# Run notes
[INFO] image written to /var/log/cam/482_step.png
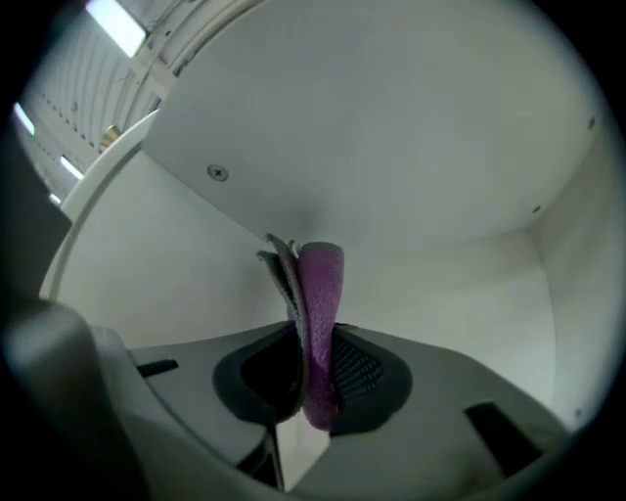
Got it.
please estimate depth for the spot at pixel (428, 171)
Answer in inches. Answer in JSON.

{"answer_in": 3.2}

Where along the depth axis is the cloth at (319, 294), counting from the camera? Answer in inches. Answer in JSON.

{"answer_in": 3.5}

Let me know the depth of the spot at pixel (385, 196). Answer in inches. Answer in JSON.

{"answer_in": 4.2}

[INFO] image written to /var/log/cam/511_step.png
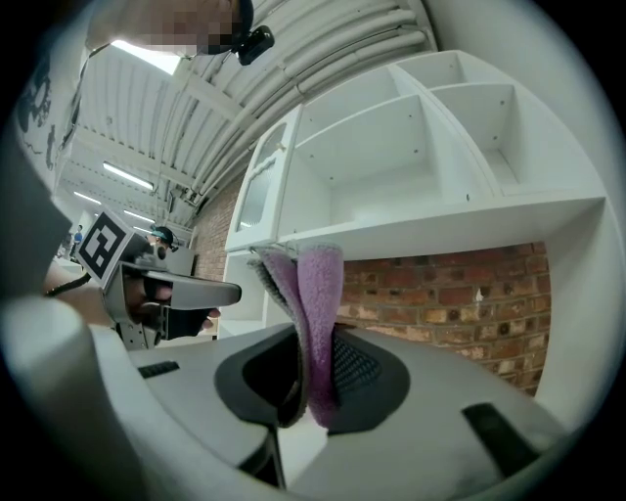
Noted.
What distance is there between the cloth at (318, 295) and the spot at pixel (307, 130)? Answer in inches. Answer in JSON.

{"answer_in": 26.0}

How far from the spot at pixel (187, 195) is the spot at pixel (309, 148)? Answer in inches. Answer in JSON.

{"answer_in": 127.6}

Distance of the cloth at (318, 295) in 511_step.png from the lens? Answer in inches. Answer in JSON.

{"answer_in": 3.7}

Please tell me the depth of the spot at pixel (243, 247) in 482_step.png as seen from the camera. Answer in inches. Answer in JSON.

{"answer_in": 5.7}

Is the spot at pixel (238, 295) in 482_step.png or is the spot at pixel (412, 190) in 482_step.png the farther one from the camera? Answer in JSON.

{"answer": "spot at pixel (238, 295) in 482_step.png"}

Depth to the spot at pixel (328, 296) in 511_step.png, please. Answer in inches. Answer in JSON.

{"answer_in": 3.7}

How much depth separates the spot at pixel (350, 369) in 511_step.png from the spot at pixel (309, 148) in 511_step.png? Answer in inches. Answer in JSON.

{"answer_in": 13.8}

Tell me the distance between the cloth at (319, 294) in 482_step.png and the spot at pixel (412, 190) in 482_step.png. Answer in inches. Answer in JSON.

{"answer_in": 4.1}

